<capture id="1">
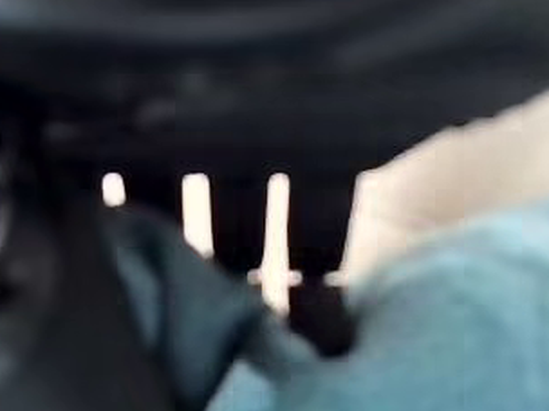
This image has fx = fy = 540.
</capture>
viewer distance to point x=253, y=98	7 centimeters.
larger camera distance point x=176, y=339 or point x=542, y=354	Point x=542, y=354.
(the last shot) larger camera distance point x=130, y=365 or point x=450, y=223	Point x=450, y=223.
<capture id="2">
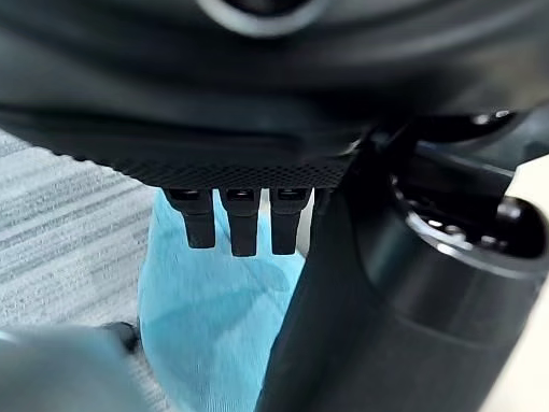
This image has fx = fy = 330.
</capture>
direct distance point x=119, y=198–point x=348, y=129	66 centimeters.
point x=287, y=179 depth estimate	8 centimeters.
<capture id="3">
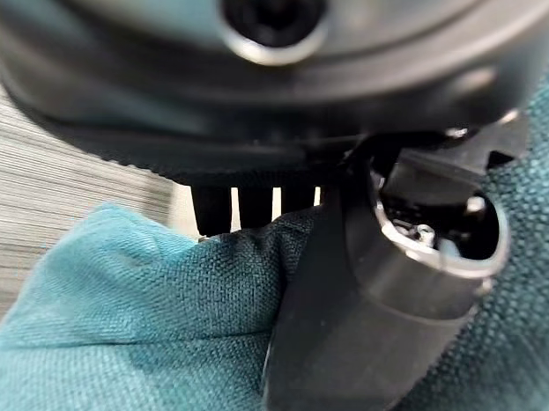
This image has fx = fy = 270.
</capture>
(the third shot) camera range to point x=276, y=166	7 centimeters.
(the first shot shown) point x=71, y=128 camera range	7 centimeters.
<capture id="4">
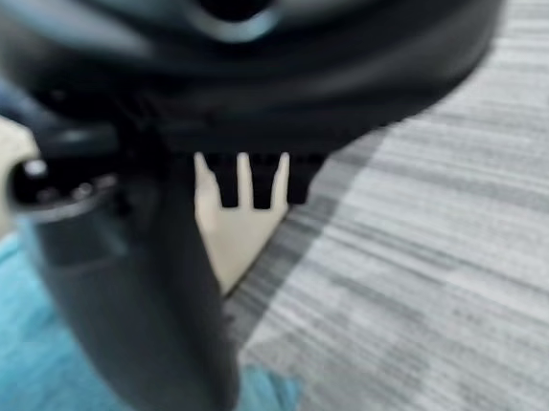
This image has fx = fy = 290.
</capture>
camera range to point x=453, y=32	5 centimeters.
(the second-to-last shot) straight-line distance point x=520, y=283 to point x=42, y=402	13 centimeters.
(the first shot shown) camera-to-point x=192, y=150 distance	7 centimeters.
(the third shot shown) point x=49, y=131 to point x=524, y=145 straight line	11 centimeters.
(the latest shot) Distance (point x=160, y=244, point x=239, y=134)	3 centimeters.
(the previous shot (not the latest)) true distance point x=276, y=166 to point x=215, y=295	4 centimeters.
